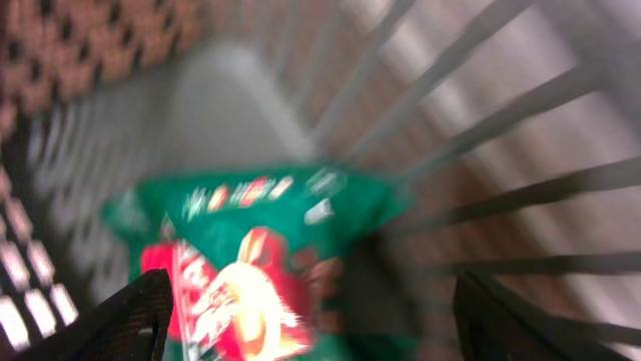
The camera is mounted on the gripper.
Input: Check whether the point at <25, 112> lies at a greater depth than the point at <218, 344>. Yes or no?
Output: Yes.
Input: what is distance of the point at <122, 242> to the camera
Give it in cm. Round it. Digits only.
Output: 27
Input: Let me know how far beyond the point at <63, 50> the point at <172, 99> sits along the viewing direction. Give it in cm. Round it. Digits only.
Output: 6
